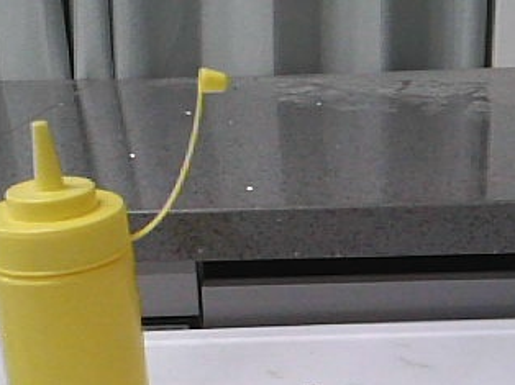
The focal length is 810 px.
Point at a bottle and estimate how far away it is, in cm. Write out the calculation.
Pixel: (58, 248)
Opposite edges: (0, 343), (140, 325)
Apparent size = sqrt((140 - 0)^2 + (343 - 325)^2) = 141 px
Real size ≈ 5.8 cm
Distance from the camera = focal length * real size / apparent size = 810 * 5.8 / 141 = 33.3 cm
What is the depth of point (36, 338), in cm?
32.7
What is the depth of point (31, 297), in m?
0.325
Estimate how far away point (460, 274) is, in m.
0.613
